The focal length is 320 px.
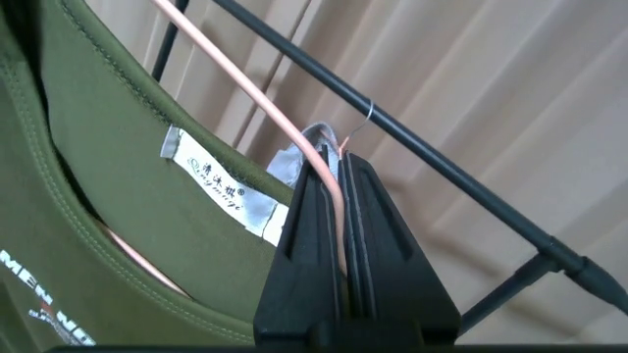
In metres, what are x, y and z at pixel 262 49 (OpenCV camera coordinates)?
(-0.125, -0.306, 0.754)

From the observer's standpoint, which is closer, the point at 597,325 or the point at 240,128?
the point at 597,325

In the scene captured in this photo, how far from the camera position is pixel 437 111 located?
608 millimetres

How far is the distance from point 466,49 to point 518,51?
82 mm

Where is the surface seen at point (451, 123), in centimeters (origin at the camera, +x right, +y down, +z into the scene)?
(25.3, -10.3, 59.2)

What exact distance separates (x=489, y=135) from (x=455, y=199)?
5.41 inches

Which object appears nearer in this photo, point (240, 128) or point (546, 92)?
point (546, 92)

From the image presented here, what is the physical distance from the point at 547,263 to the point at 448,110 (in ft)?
1.003

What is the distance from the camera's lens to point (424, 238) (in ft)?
2.252

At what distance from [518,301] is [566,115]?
1.154 ft

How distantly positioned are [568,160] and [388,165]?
0.303 m

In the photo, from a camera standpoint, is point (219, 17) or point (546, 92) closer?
point (546, 92)

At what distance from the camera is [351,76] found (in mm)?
674

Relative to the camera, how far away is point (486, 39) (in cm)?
54.3

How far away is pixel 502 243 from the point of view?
0.599m

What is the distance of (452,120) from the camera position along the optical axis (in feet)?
1.936

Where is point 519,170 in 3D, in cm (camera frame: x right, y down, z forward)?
(36.7, -1.6, 57.4)

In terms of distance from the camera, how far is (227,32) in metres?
0.776

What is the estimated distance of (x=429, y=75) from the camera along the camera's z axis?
60.9 cm

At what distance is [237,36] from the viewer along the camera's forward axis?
78.3 centimetres

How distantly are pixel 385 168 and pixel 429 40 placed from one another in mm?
256
